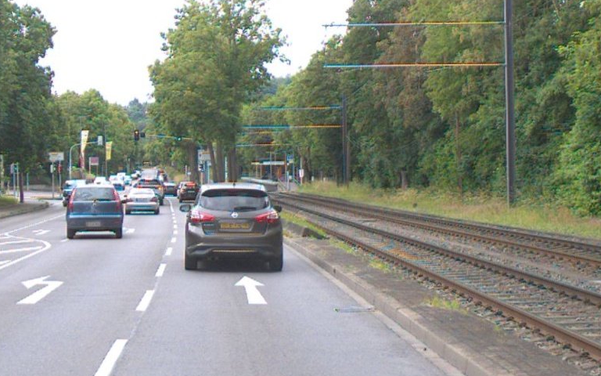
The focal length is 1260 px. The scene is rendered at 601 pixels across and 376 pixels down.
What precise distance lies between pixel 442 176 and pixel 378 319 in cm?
5897

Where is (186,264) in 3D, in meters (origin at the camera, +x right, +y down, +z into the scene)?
(-2.18, 1.39, 24.04)

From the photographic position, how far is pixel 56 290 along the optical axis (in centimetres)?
1833

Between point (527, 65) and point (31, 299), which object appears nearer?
point (31, 299)

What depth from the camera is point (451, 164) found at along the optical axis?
66.7 metres

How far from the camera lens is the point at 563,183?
152 ft

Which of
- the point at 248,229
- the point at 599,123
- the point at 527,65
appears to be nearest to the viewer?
the point at 248,229

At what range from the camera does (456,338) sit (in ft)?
38.2

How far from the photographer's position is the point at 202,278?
824 inches

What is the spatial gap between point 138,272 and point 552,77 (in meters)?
32.6

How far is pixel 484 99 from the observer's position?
55.6 meters

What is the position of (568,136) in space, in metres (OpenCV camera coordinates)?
(9.75, -1.78, 46.47)

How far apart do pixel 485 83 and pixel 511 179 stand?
21.4ft

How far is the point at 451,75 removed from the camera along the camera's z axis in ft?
200

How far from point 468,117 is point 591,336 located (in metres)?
46.0

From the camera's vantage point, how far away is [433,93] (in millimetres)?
66947

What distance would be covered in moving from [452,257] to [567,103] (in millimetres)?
23775

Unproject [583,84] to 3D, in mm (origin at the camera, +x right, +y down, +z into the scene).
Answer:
(9661, -3379, 43587)

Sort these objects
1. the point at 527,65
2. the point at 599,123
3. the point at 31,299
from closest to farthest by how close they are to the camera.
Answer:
the point at 31,299 → the point at 599,123 → the point at 527,65

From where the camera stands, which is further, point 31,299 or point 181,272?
point 181,272

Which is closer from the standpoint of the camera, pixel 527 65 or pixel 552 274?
pixel 552 274

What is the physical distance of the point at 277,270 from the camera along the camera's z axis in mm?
22152

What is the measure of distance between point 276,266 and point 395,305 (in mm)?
7436
